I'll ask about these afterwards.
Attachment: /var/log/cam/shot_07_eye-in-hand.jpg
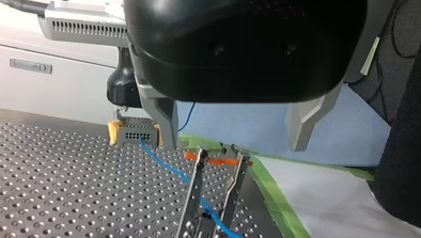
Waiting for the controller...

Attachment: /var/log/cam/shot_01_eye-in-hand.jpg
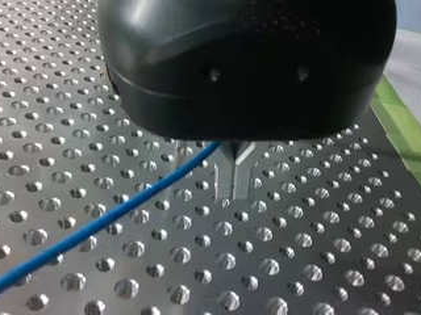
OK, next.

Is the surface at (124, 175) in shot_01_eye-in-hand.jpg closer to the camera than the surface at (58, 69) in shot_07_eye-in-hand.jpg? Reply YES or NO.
YES.
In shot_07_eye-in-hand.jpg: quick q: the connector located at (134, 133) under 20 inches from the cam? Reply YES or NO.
YES.
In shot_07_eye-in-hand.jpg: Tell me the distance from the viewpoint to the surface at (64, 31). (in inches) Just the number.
10.0
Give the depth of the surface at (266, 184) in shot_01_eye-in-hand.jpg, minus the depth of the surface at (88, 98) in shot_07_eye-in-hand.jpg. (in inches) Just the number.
-32.2
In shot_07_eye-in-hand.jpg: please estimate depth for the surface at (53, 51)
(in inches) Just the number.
39.0
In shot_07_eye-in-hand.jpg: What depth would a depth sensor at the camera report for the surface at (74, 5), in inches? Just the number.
9.8
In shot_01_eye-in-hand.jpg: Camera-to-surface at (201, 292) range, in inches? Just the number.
6.2
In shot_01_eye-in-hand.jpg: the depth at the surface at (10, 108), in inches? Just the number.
9.2
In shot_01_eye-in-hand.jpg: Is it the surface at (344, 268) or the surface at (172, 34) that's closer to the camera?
surface at (172, 34)
